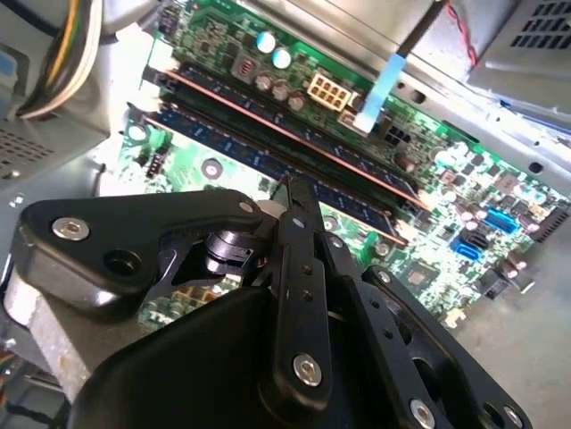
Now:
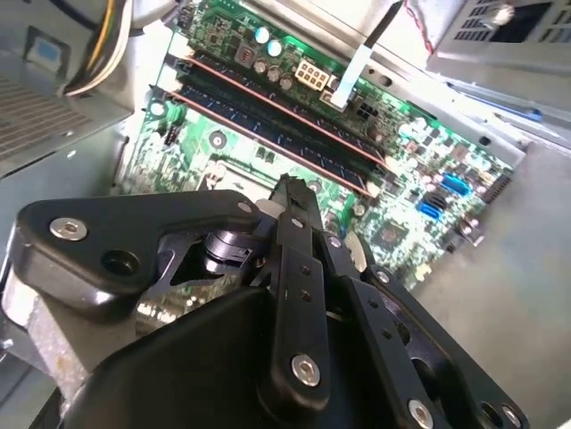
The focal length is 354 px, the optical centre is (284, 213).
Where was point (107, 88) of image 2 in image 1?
[76, 107]
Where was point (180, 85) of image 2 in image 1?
[165, 104]
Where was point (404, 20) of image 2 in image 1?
[443, 21]
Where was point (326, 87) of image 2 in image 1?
[346, 106]
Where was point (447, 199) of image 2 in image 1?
[488, 237]
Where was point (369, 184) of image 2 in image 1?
[396, 221]
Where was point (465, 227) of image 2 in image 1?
[510, 270]
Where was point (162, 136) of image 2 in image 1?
[144, 165]
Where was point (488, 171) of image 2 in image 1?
[541, 205]
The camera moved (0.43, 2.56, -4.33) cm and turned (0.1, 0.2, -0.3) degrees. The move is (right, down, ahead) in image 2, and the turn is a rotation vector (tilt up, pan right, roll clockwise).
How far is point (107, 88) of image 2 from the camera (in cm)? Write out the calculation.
Match in image 1: (76, 107)
Lens distortion: small
Corrected for the turn = (76, 107) rotated by (-0.1, -0.2, 0.3) degrees = (75, 106)
Disparity in x = 75 - 107 = -32 px
Pixels from centre = 75 - 284 = -209 px
Depth = (focal length × move right - pixels from centre × move ahead) / disparity = (354 × 0.43 - (-209) × (-4.33)) / (-32) = (152.22 - 904.97) / (-32) = -752.75 / (-32) = 23.5 cm
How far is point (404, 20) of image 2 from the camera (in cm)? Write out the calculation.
Match in image 1: (443, 21)
Lens distortion: small
Corrected for the turn = (443, 21) rotated by (-0.1, -0.2, 0.3) degrees = (442, 23)
Disparity in x = 442 - 404 = 38 px
Pixels from centre = 442 - 284 = 158 px
Depth = (focal length × move right - pixels from centre × move ahead) / disparity = (354 × 0.43 - 158 × (-4.33)) / 38 = (152.22 - (-684.14)) / 38 = 836.36 / 38 = 22.0 cm
